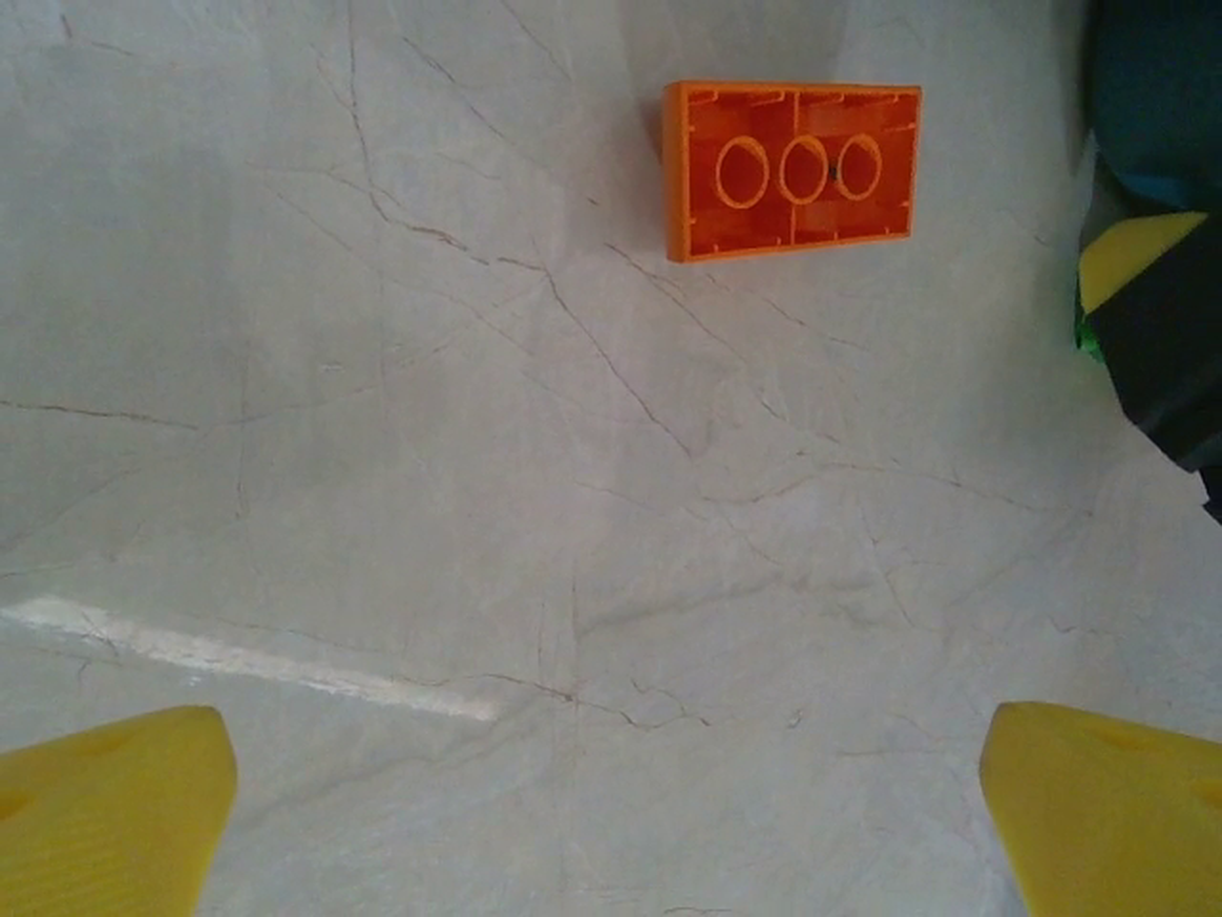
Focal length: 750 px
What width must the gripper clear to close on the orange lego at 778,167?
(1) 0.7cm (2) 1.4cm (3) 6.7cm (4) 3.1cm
4
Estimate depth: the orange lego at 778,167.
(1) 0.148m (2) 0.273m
1
